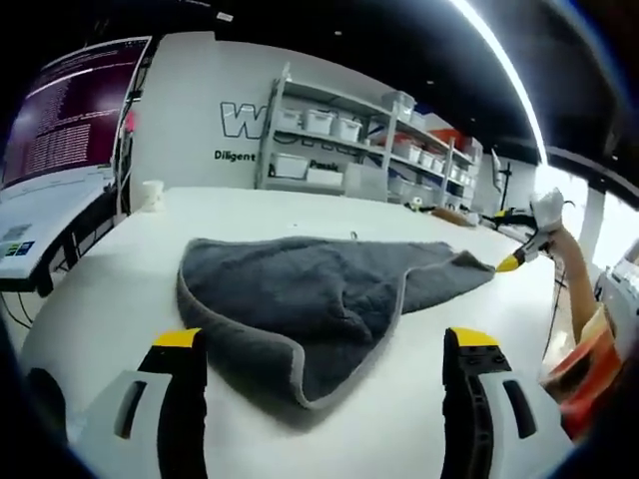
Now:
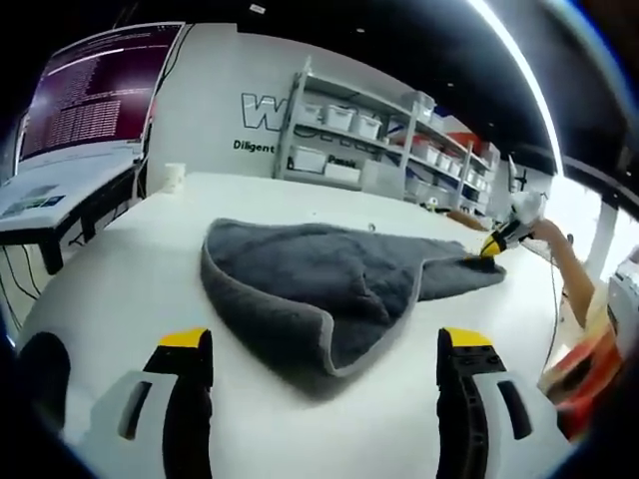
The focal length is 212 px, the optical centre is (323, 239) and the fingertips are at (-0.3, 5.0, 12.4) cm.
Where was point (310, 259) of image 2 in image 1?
[288, 278]
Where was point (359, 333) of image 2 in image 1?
[341, 358]
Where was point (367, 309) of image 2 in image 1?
[348, 332]
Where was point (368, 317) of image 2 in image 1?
[351, 339]
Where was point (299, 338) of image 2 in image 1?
[272, 372]
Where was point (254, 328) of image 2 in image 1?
[230, 361]
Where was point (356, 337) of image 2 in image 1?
[338, 362]
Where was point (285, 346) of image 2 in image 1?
[261, 378]
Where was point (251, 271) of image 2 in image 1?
[226, 296]
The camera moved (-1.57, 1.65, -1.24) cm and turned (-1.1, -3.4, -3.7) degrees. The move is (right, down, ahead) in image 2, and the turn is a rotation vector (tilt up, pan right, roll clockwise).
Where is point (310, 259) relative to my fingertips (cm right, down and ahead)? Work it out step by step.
Same point in image 1: (288, 278)
Lens distortion: small
With the camera's turn undone = (288, 278) rotated by (1.1, 3.4, 3.7) degrees = (299, 272)
Shift in y = 272 - 259 = 13 px
Pixels from centre = 272 - 239 = 33 px
Depth = (focal length * move down - pixels from centre * move ahead) / shift = (212 * 1.65 - 33 * (-1.24)) / 13 = (349.8 - (-40.92)) / 13 = 390.72 / 13 = 30.1 cm
Right of the camera ~ -2.0 cm
Down from the camera ~ 3.0 cm
From the fingertips = (right, down, depth) - fingertips = (-2.0, 3.0, 30.1) - (-0.3, 5.0, 12.4) = (-1.7, -2.0, 17.7) cm
Would the fingertips close on that exact spot? no
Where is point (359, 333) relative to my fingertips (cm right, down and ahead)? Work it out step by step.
Same point in image 1: (341, 358)
Lens distortion: too large to triangulate
Depth by eye ~ 18.7 cm
Right of the camera ~ 3.5 cm
Down from the camera ~ 9.1 cm
From the fingertips = (right, down, depth) - fingertips = (3.5, 9.1, 18.7) - (-0.3, 5.0, 12.4) = (3.8, 4.1, 6.3) cm
Would the fingertips close on that exact spot? no
